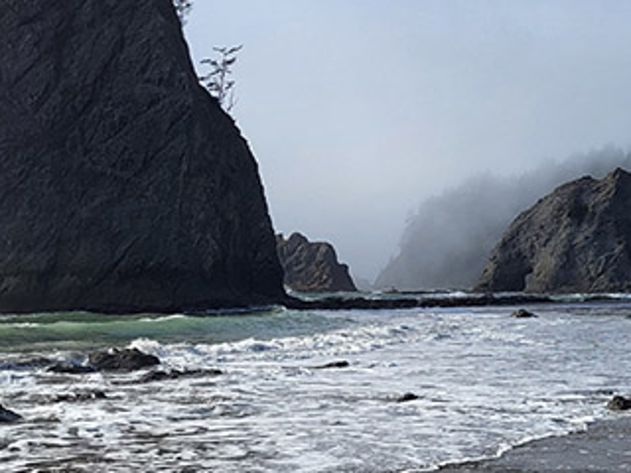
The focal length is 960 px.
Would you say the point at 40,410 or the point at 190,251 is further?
the point at 190,251

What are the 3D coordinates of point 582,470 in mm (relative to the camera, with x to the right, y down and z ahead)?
(2308, 2023, 8192)

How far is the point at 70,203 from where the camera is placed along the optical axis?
63.6m

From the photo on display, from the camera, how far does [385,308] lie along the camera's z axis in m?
69.3

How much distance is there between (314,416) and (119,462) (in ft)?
11.8

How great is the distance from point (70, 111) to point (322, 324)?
31.8 meters

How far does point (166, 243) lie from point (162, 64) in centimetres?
1275

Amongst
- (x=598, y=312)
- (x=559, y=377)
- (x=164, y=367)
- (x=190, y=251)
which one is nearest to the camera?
(x=559, y=377)

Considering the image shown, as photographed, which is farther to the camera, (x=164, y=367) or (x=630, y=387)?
(x=164, y=367)

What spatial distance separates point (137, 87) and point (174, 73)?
2.74 metres

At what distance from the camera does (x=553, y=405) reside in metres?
13.0

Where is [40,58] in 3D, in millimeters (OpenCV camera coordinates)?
(-18500, -11925, 65488)

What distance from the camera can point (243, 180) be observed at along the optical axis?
74.4 metres

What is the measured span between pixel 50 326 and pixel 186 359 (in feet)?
62.8

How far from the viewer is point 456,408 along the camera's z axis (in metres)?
12.8

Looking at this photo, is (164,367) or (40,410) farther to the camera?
(164,367)

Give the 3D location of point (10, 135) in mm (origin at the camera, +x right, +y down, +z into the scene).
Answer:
(-20163, -6652, 64194)

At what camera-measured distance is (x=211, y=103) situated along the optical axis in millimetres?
74383

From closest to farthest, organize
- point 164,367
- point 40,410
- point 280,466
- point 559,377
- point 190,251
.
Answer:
point 280,466, point 40,410, point 559,377, point 164,367, point 190,251

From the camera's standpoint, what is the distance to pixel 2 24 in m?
66.1

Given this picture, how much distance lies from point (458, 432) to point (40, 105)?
2329 inches

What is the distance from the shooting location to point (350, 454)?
9406mm

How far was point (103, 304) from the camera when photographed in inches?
2457
